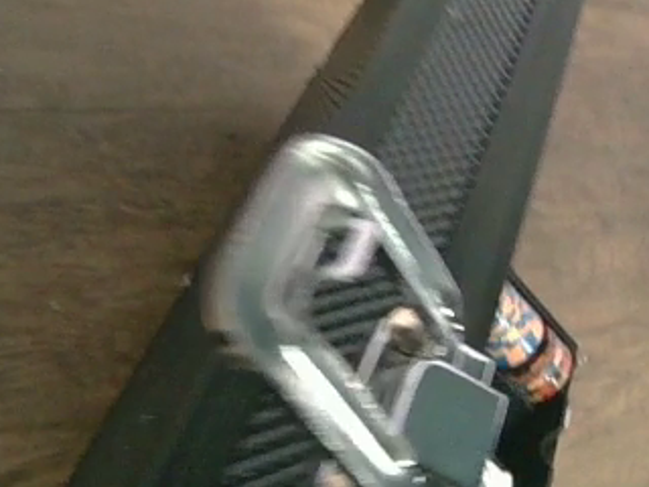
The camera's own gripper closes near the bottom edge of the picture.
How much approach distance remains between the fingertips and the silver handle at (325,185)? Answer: Approx. 19 millimeters.
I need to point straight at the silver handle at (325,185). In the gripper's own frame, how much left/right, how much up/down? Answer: Left by 4 millimeters, up by 29 millimeters.
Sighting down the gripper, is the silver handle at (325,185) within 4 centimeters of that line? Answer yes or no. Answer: yes
